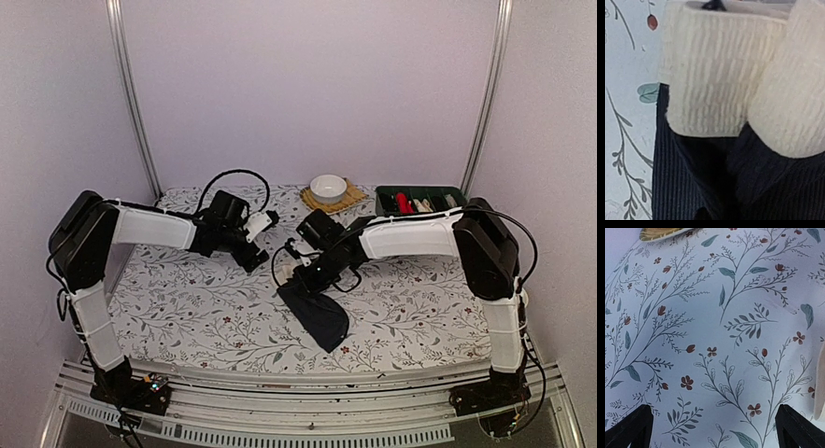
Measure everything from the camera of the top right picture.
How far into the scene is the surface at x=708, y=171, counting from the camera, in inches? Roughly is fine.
3
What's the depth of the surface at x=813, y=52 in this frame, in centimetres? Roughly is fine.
7
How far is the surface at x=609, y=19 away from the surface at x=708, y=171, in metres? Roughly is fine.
0.10
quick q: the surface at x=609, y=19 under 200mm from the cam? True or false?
true
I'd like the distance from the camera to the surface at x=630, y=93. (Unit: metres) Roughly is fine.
0.14
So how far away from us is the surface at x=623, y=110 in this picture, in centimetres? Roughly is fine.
14
